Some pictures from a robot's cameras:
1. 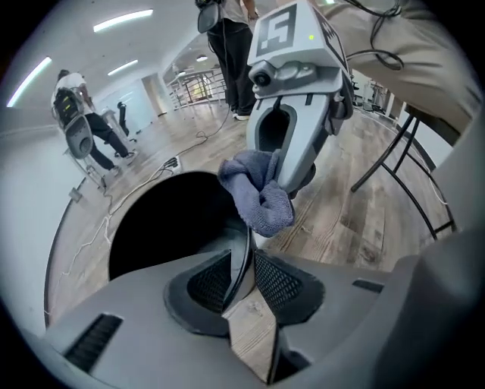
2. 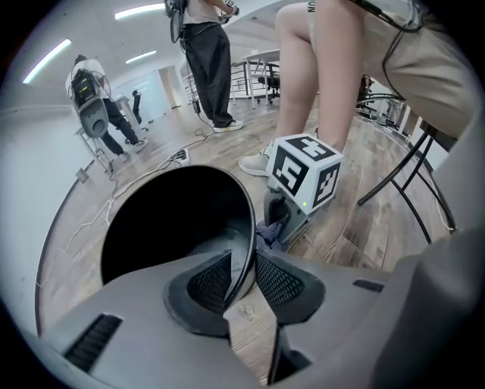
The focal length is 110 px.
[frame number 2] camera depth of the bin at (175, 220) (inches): 8.3
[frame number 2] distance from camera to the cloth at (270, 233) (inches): 8.3
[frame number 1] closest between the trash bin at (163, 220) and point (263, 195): point (263, 195)
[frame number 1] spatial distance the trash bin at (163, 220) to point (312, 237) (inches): 15.6
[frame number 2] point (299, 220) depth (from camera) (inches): 6.9
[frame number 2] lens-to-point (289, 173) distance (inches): 5.3
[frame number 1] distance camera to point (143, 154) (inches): 44.5
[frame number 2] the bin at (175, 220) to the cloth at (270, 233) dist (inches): 7.6
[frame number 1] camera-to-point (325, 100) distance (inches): 2.6
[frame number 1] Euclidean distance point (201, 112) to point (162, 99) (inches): 153.5
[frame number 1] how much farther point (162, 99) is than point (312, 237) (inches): 121.4
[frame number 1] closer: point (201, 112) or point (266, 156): point (266, 156)
